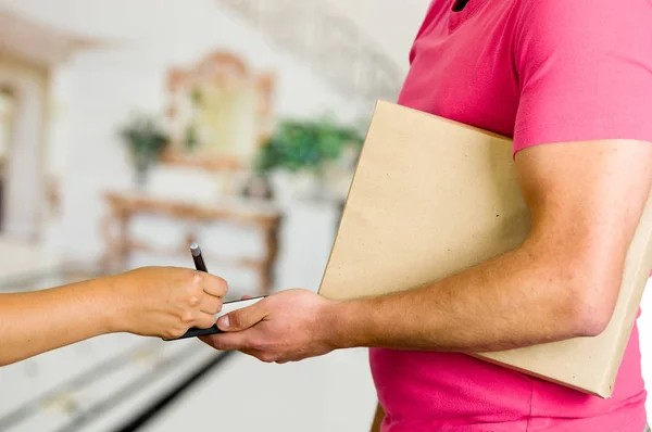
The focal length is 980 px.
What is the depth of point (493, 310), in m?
0.802
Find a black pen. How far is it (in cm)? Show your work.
Position in the image: (225, 305)
Endpoints: (196, 243), (216, 332)
Apparent span = sqrt((216 - 196)**2 + (332 - 243)**2) = 91 px
Actual span ~ 9.0 cm
Distance = focal length * actual span / apparent span = 980 * 9.0 / 91 = 96.9 cm
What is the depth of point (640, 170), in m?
0.761
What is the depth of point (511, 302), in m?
0.793
